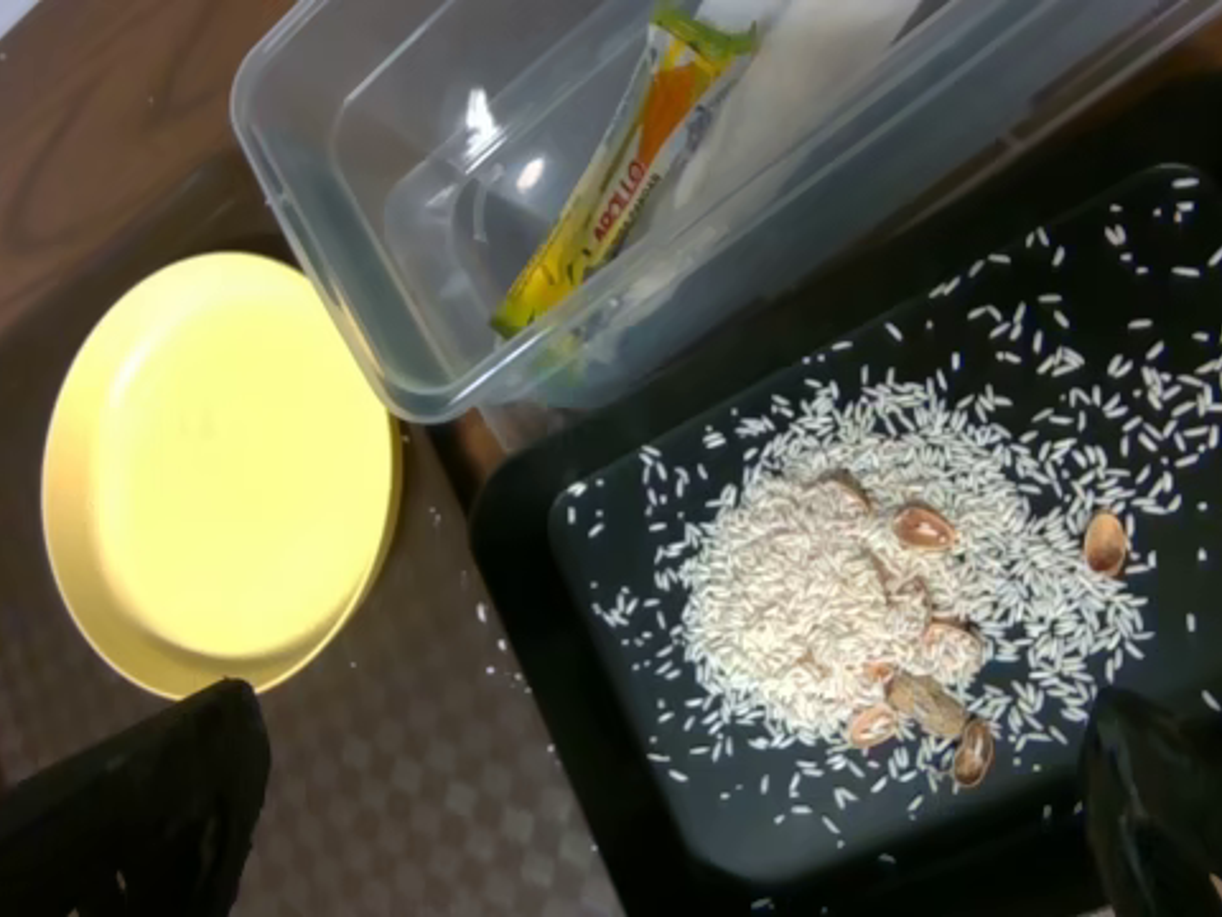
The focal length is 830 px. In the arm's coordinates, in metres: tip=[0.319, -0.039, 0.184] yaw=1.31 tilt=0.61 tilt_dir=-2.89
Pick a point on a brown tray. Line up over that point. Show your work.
Brown tray: at (423, 824)
Spot straight below the gripper: (845, 613)
Gap right in the picture ≈ -0.160 m
Gap up in the picture ≈ -0.087 m
Picture right, in the arm's axes = (cos(yaw), sin(yaw)) = (cos(1.31), sin(1.31)) = (0.258, 0.966)
Picture up, in the arm's axes = (-sin(yaw), cos(yaw)) = (-0.966, 0.258)
Move = gap right * picture right + gap up * picture up = -0.160 * (0.258, 0.966) + (-0.087) * (-0.966, 0.258) = (0.043, -0.177) m
New position = tip + move = (0.319, -0.039) + (0.043, -0.177) = (0.362, -0.216) m
Distance to move = sqrt(0.043^2 + (-0.177)^2) = 0.182 m
Lined up to begin with (within 0.02 m)? 0.182 >= 0.02, so no
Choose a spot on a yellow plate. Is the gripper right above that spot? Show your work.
Yellow plate: at (220, 467)
Spot straight below the gripper: (845, 613)
Gap right in the picture ≈ -0.265 m
Gap up in the picture ≈ 0.051 m
Picture right, in the arm's axes = (cos(yaw), sin(yaw)) = (cos(1.31), sin(1.31)) = (0.258, 0.966)
Picture up, in the arm's axes = (-sin(yaw), cos(yaw)) = (-0.966, 0.258)
Move = gap right * picture right + gap up * picture up = -0.265 * (0.258, 0.966) + 0.051 * (-0.966, 0.258) = (-0.118, -0.243) m
New position = tip + move = (0.319, -0.039) + (-0.118, -0.243) = (0.201, -0.282) m
Distance to move = sqrt((-0.118)^2 + (-0.243)^2) = 0.270 m
Lined up (within 0.02 m)? 0.270 >= 0.02, so no
